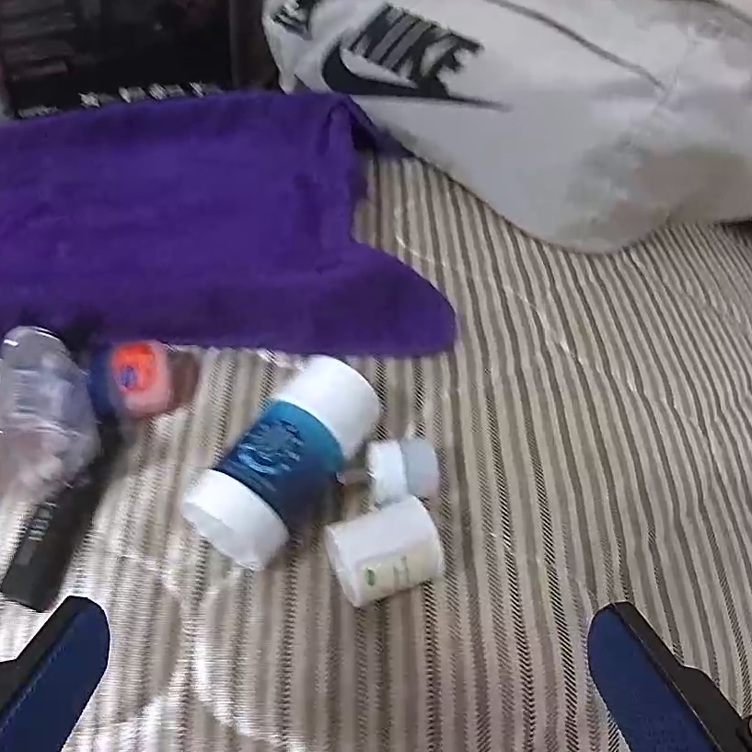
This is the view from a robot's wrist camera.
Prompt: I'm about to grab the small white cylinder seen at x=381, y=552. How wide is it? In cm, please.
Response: 3.5 centimetres

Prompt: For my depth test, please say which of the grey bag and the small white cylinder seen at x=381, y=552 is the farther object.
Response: the grey bag

